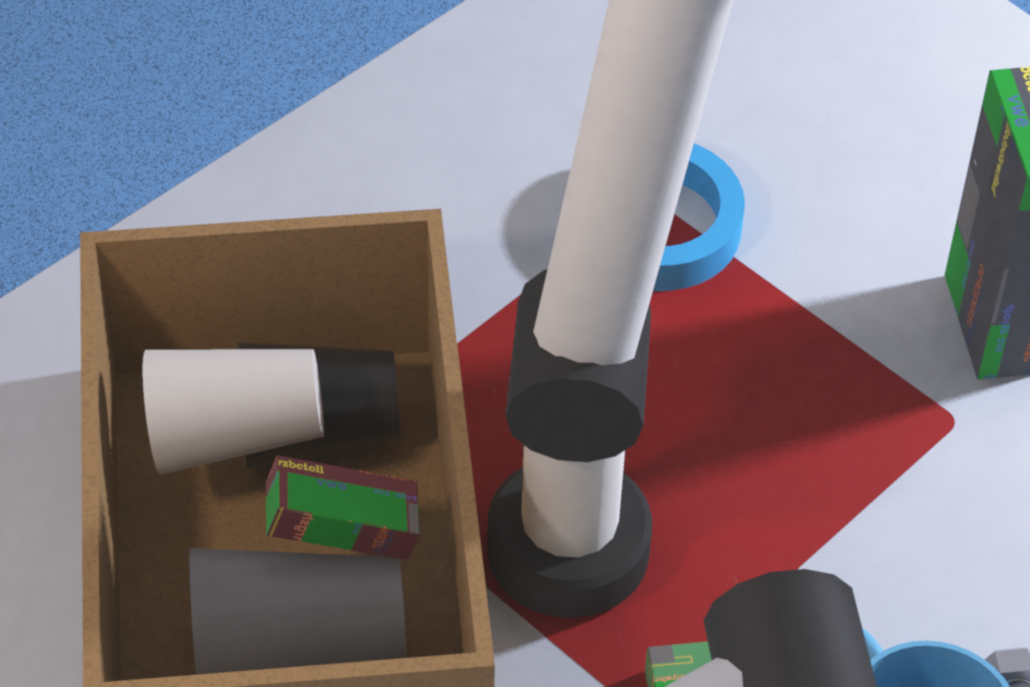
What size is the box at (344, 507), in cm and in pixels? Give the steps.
Real size ≈ 8.0 cm
Endpoints: (266, 494), (418, 521)
Size in the image = √((418 − 266)² + (521 − 494)²) = 154 px
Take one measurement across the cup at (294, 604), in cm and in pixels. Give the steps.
Real size ≈ 10.8 cm
Endpoints: (192, 611), (402, 597)
Size in the image = √((402 − 192)² + (611 − 597)²) = 210 px
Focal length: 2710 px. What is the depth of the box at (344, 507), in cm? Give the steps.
Depth = focal length × real size ÷ size in the image = 2710 × 8.0 ÷ 154 = 140.8 cm
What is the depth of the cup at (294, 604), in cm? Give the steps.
Depth = focal length × real size ÷ size in the image = 2710 × 10.8 ÷ 210 = 139.4 cm
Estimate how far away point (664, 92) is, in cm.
118.4
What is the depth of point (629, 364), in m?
1.349
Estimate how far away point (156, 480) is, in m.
1.534
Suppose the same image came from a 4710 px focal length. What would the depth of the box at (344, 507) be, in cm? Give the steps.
Depth = focal length × real size ÷ size in the image = 4710 × 8.0 ÷ 154 = 244.7 cm
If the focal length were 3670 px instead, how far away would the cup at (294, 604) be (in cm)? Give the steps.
Depth = focal length × real size ÷ size in the image = 3670 × 10.8 ÷ 210 = 188.7 cm
